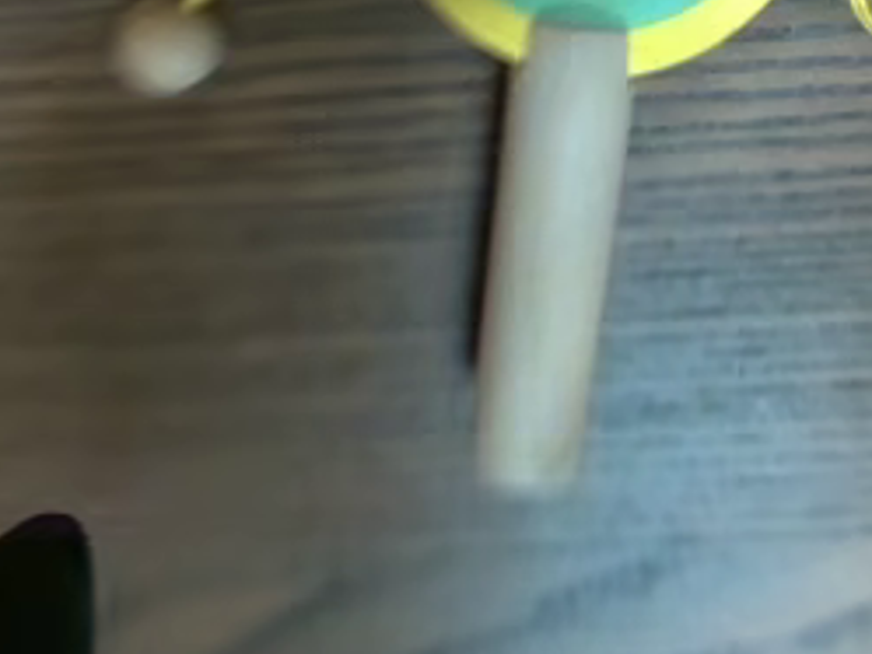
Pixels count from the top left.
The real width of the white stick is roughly 1.4 cm.
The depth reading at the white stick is 13.2 cm.
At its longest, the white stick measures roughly 5.8 cm.
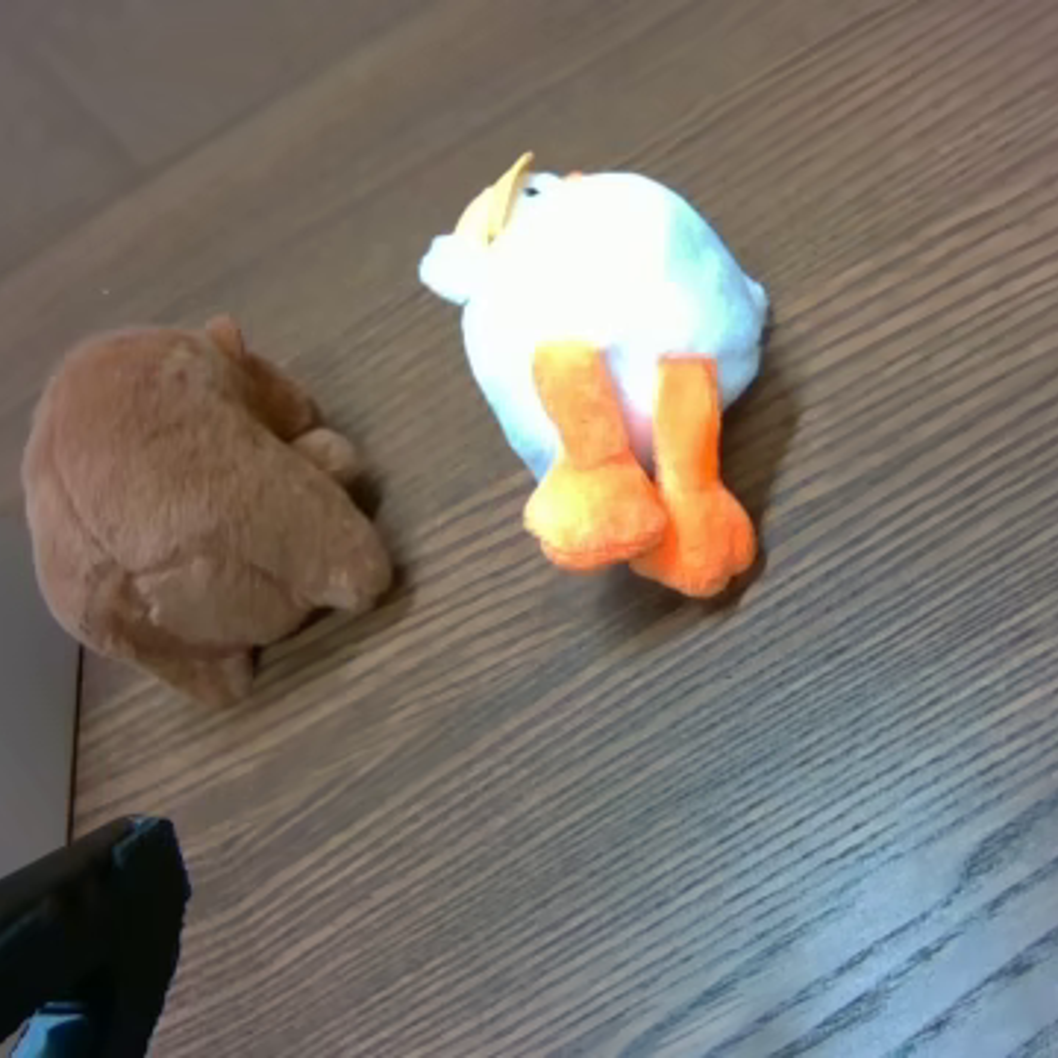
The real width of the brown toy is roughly 10.1 cm.
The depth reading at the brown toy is 24.2 cm.
